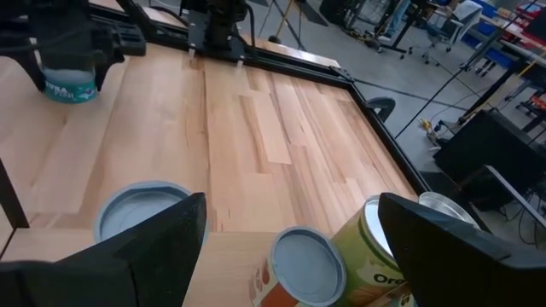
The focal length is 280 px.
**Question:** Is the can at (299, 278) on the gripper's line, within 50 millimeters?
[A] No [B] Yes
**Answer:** [A]

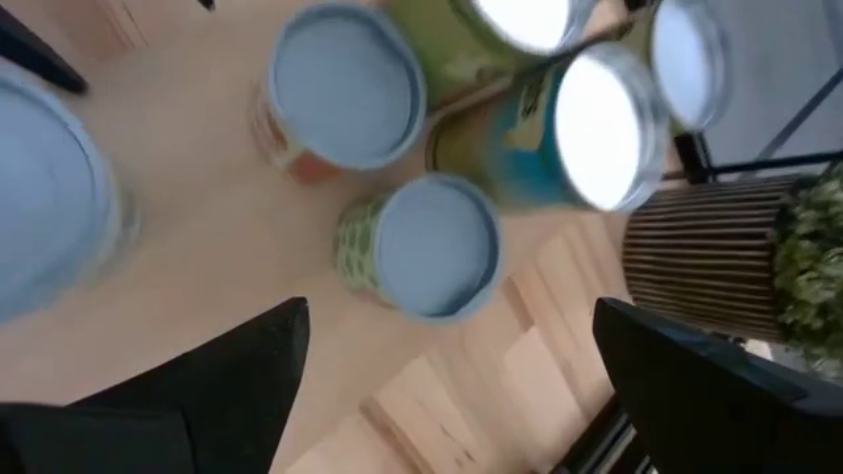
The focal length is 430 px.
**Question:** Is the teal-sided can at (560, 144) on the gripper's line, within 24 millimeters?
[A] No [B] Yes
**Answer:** [A]

